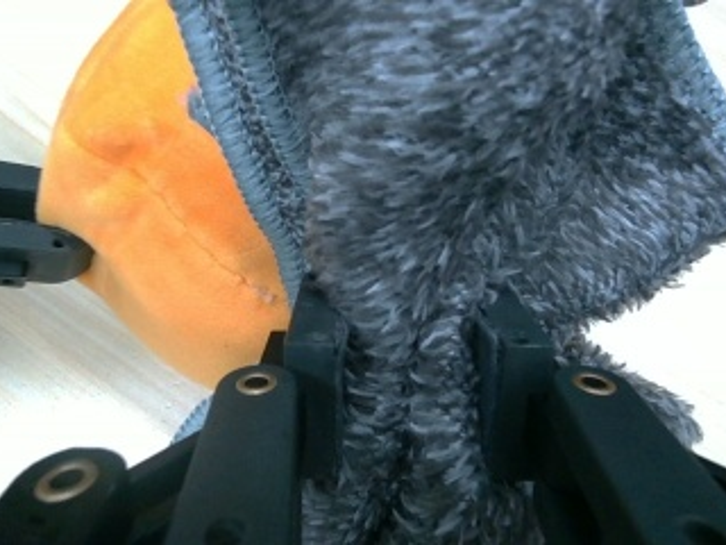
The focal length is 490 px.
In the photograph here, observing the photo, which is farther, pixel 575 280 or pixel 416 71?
pixel 575 280

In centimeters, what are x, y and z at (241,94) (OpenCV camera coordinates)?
(-1.9, -2.9, 7.8)

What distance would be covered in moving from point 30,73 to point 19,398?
15.3 cm

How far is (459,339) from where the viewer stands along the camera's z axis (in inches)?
3.33

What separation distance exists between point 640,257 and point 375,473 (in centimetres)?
6.3

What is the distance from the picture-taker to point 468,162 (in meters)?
0.076

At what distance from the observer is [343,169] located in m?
0.075

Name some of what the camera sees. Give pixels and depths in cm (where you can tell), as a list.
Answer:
- orange plush toy (148,205)
- grey fuzzy cloth (509,146): 7.8 cm

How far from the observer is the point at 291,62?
3.07 inches

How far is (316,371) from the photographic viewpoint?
0.074 meters

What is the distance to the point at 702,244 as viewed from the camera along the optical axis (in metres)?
0.093

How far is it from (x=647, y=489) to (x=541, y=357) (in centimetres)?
2.5

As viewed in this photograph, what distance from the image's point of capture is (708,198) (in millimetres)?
90

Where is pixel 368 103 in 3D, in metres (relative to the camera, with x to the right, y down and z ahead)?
(0.001, -0.025, 0.073)

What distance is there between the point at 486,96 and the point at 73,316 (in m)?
0.186

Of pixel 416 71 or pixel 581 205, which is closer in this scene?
pixel 416 71

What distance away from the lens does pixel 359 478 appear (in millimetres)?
85
